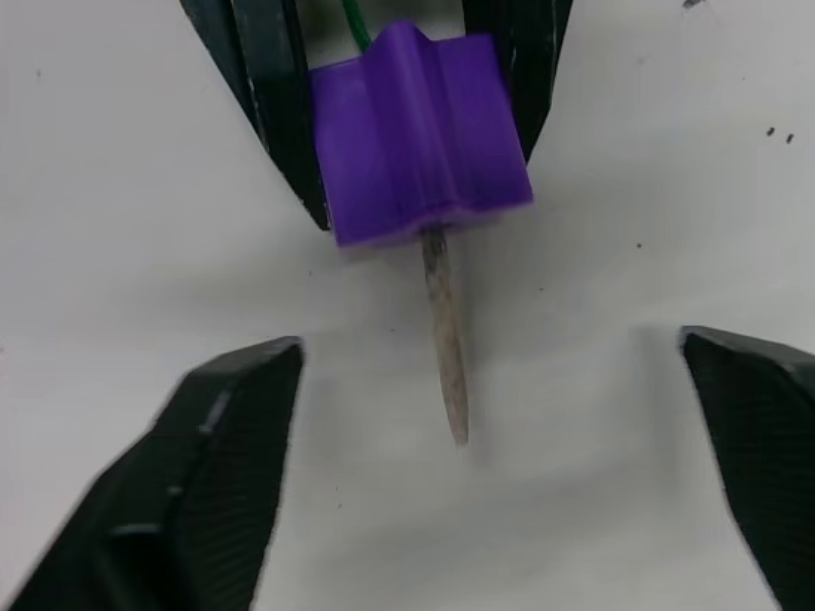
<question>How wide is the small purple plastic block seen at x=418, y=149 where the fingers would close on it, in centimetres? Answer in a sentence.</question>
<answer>A grasp on the small purple plastic block seen at x=418, y=149 requires a jaw opening of about 3.2 centimetres.</answer>
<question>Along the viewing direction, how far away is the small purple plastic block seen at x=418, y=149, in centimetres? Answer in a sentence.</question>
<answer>The estimated depth of the small purple plastic block seen at x=418, y=149 from the camera is 8.7 centimetres.</answer>
